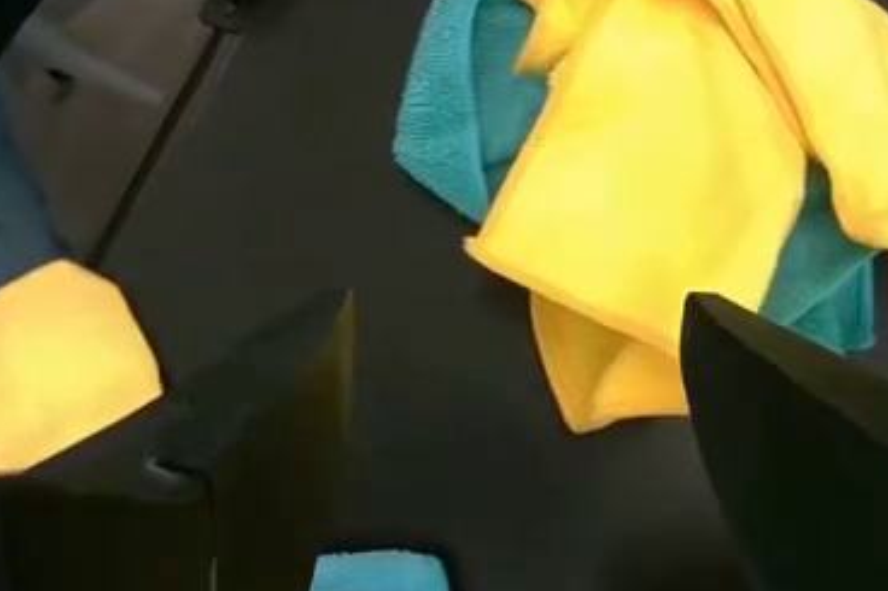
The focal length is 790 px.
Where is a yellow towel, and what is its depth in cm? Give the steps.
Pixel: (729, 68)
Endpoints: (468, 242), (876, 7)
Span in pixels = sqrt((876 - 468)^2 + (242 - 7)^2) = 471 px
Physical span: about 17.9 cm
Depth = focal length * physical span / span in pixels = 790 * 17.9 / 471 = 30.0 cm
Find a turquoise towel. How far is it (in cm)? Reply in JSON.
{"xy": [474, 104], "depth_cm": 32.1}
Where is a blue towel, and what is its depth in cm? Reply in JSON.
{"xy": [377, 582], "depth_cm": 27.2}
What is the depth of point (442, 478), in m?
0.302
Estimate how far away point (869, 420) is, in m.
0.069
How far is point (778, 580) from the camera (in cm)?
8.3
